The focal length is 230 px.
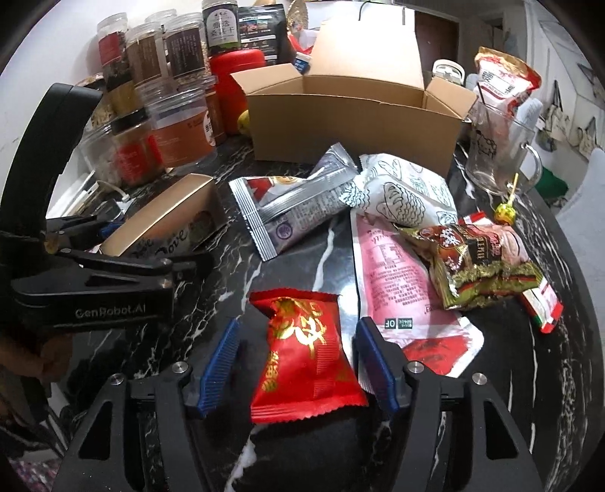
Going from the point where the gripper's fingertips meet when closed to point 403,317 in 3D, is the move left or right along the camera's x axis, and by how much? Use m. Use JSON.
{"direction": "right", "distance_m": 0.059}

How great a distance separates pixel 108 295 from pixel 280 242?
0.12 metres

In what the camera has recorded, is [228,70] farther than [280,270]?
Yes

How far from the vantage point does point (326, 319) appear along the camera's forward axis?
4.07 inches

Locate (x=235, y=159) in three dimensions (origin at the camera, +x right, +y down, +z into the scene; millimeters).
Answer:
(-84, -133, 287)

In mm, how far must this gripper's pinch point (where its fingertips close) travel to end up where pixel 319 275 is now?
39

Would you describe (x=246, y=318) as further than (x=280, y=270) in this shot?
No

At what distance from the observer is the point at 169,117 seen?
0.691 feet

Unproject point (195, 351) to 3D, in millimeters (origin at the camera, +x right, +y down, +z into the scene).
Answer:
(-62, 56, 123)

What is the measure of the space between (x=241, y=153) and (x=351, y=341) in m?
0.28

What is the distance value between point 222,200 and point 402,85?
0.39m

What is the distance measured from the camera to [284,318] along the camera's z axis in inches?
3.94

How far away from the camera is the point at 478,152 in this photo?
20.5 centimetres

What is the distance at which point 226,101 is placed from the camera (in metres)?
0.30

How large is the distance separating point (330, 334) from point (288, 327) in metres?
0.02

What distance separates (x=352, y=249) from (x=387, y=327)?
0.225 feet

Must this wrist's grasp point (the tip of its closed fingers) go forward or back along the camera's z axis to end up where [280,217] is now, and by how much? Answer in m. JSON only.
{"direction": "forward", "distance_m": 0.037}

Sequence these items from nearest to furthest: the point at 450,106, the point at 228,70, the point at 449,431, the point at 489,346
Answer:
the point at 449,431 → the point at 489,346 → the point at 450,106 → the point at 228,70

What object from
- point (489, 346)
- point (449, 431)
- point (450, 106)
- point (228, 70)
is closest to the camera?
point (449, 431)

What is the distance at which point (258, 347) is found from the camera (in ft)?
0.41

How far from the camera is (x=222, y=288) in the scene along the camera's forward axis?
0.501 ft

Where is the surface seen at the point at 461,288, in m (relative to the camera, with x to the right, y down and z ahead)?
(0.087, 0.016, 0.102)

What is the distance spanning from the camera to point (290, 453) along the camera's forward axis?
0.09m

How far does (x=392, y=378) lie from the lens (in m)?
0.07

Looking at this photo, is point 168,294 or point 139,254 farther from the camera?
point 139,254

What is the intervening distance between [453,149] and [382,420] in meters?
0.25

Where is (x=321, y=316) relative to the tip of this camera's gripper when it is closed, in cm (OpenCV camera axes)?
(1.0, -1.0, -2.6)
